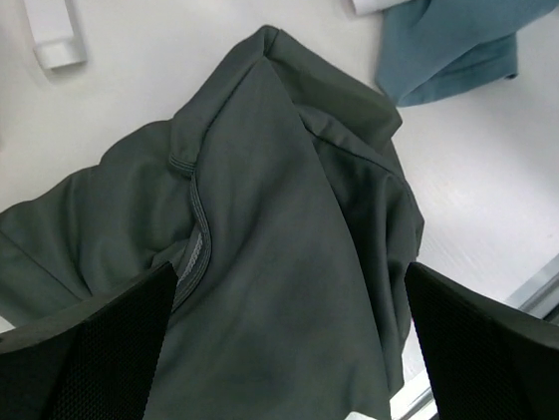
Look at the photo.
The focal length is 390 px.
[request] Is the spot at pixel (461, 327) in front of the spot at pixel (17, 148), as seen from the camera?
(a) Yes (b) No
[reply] a
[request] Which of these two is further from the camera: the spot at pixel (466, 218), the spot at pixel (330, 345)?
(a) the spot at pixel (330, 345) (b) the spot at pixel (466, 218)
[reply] b
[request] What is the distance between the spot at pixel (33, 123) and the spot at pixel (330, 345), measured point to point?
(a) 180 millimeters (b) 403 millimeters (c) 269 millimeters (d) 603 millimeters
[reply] c
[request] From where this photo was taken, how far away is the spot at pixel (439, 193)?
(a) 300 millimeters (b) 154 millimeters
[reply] a
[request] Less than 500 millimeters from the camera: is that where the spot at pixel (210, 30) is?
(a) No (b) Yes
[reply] b
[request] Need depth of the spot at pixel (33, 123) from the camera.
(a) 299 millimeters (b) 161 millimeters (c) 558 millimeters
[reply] a
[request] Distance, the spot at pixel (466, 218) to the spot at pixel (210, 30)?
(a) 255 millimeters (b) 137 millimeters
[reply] a
